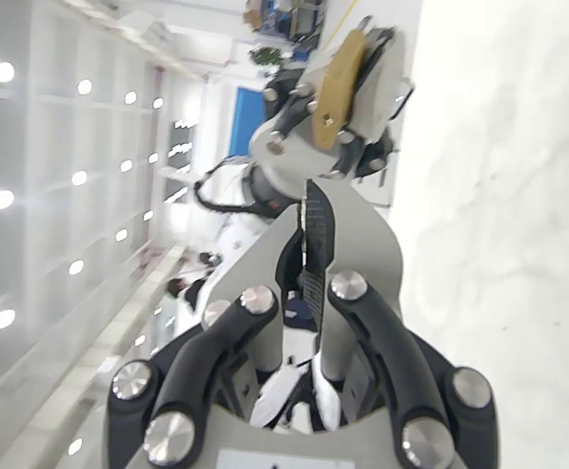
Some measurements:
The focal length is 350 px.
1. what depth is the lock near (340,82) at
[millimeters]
About 143 millimeters.
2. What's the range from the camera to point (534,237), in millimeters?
Its depth is about 248 millimeters.
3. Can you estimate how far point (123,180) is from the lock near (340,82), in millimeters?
Best guess: 5953 millimeters.
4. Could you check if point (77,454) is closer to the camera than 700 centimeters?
Yes.
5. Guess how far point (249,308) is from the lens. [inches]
It's roughly 3.3 inches from the lens.
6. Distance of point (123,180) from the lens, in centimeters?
544.1 centimeters, roughly.
